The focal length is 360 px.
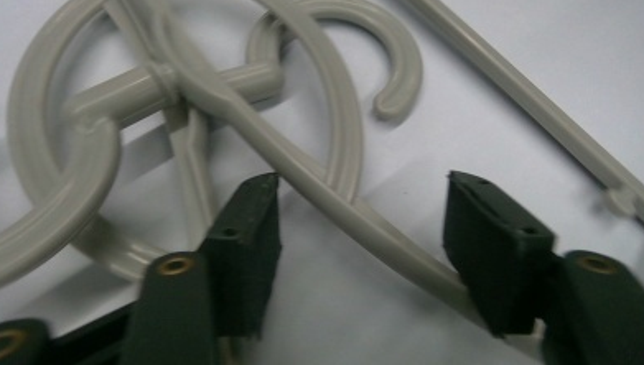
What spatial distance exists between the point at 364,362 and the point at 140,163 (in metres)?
0.088

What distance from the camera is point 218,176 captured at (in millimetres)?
112

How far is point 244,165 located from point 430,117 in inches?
2.67

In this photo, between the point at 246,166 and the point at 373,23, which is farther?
the point at 373,23

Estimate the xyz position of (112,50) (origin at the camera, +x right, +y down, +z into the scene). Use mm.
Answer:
(-75, -48, 128)

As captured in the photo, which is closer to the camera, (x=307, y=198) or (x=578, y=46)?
(x=307, y=198)

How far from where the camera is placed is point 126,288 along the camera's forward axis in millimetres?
97

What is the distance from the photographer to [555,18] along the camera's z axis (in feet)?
0.506

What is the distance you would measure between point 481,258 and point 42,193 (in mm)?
112

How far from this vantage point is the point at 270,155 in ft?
0.334

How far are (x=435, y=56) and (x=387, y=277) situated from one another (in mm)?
89

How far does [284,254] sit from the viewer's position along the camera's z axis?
10.4 cm

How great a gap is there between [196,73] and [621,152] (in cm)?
15.1

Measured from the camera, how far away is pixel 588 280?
60 mm

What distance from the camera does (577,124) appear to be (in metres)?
0.129

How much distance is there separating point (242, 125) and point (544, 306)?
8.5cm

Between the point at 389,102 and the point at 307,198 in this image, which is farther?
the point at 389,102

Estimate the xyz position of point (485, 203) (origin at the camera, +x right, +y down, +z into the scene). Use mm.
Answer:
(35, 4, 76)

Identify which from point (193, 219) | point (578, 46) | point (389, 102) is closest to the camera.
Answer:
point (193, 219)

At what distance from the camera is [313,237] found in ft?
0.350

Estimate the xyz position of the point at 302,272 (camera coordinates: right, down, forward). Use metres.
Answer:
(-0.006, 0.026, 0.103)

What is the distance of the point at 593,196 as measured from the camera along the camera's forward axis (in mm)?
121

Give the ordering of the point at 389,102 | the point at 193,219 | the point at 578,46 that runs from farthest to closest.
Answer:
1. the point at 578,46
2. the point at 389,102
3. the point at 193,219
